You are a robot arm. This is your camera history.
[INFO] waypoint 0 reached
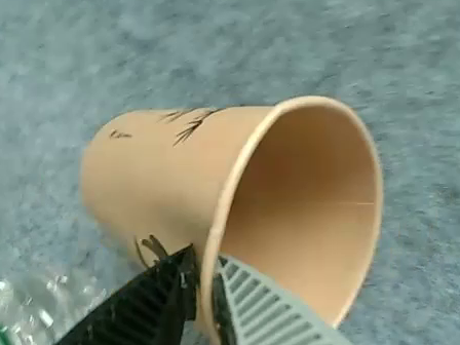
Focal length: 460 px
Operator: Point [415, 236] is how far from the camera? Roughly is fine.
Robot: 6 inches.
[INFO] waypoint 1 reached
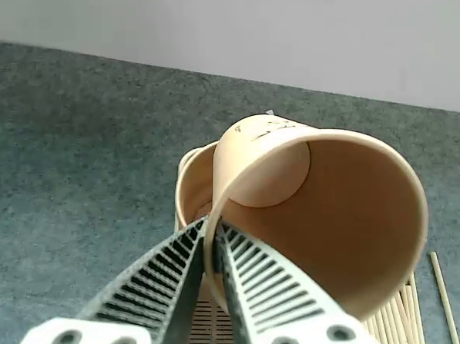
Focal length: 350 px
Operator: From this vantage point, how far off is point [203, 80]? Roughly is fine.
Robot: 18 inches.
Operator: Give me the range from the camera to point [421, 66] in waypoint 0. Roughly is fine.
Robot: 6 inches.
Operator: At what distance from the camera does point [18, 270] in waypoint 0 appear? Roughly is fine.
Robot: 9 inches.
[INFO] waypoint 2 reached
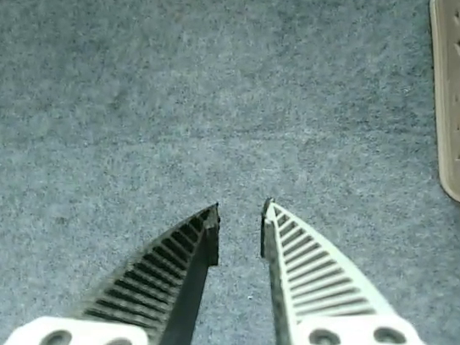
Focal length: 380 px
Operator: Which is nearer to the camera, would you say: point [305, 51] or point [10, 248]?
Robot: Point [305, 51].
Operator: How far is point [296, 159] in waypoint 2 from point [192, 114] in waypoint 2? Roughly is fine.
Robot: 4 inches.
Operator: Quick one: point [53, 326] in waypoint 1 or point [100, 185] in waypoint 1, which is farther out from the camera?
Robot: Point [100, 185] in waypoint 1.
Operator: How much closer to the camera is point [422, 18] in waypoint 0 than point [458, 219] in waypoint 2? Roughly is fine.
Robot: 4 inches.
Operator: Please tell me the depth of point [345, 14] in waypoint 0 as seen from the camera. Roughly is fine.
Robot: 6 inches.
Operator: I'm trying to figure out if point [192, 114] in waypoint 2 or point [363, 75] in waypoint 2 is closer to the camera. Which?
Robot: Point [363, 75] in waypoint 2.
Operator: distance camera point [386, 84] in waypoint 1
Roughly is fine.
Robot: 18 inches.
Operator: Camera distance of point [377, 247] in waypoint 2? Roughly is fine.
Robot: 10 inches.
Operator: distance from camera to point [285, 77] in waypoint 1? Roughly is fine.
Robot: 18 inches.
